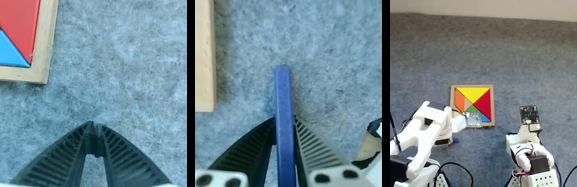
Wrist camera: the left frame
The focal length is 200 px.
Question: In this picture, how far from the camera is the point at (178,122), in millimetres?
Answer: around 128mm

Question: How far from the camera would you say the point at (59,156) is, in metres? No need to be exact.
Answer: around 0.10m

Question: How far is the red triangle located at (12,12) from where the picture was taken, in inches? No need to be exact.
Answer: around 6in

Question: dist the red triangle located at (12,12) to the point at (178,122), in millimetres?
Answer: around 134mm

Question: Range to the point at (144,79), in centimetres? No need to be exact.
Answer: around 13cm

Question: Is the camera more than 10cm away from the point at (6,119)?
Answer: yep

